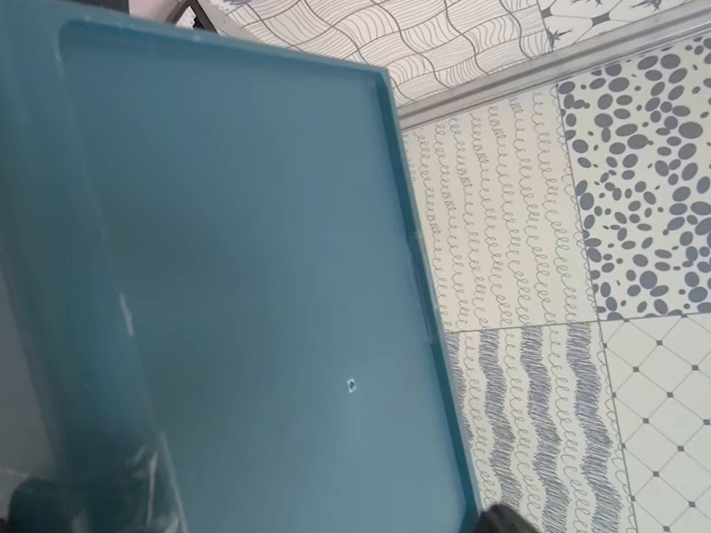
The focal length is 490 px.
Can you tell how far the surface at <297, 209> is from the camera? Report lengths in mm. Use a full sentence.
The distance between the lens and the surface at <297, 209> is 149 millimetres.
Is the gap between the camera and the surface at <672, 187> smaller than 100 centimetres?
yes
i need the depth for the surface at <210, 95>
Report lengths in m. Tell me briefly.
The surface at <210, 95> is at a depth of 0.120 metres.
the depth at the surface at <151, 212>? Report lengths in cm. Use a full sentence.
In camera coordinates, the surface at <151, 212> has a depth of 9.8 centimetres.
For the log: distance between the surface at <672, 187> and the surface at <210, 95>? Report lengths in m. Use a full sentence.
The direct distance between the surface at <672, 187> and the surface at <210, 95> works out to 0.737 metres.
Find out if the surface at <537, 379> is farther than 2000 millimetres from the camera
no
